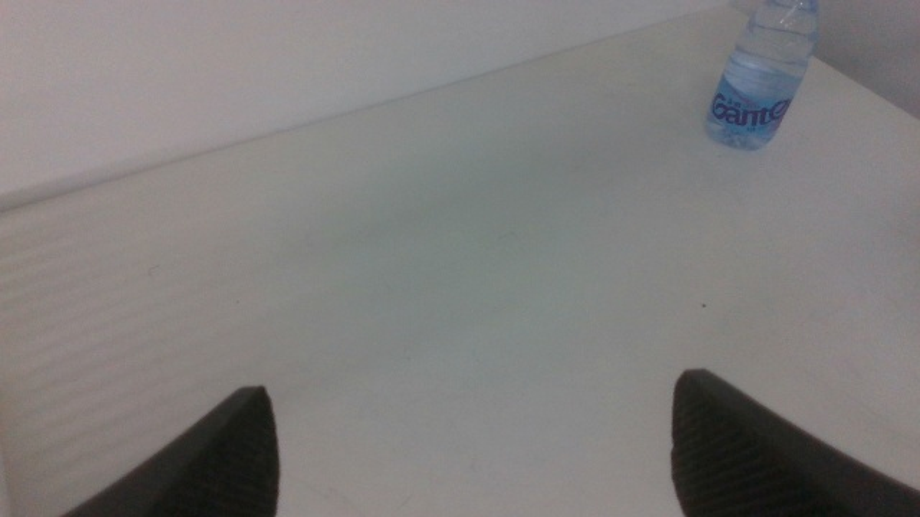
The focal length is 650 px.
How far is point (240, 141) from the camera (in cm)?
61.4
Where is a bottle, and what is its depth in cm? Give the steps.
Location: (756, 86)
Edges: (730, 54), (799, 86)
Span in the image = sqrt((799 - 730)^2 + (86 - 54)^2) = 76 px
Real span: about 6.6 cm
Depth = focal length * real span / span in the image = 650 * 6.6 / 76 = 56.4 cm
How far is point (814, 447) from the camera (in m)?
0.09
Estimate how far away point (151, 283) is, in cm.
50.6
